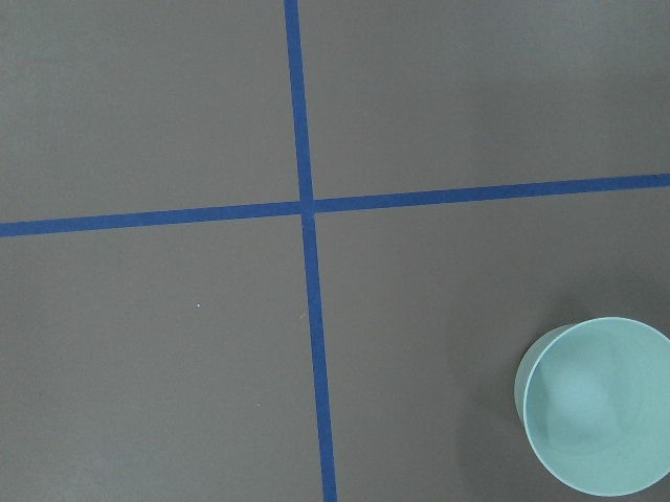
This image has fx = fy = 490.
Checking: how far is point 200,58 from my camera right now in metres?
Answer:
0.367
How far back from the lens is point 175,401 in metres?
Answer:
0.369
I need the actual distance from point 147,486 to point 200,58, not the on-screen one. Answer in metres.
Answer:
0.328
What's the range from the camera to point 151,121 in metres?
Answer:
0.366
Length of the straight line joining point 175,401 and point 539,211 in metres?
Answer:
0.314
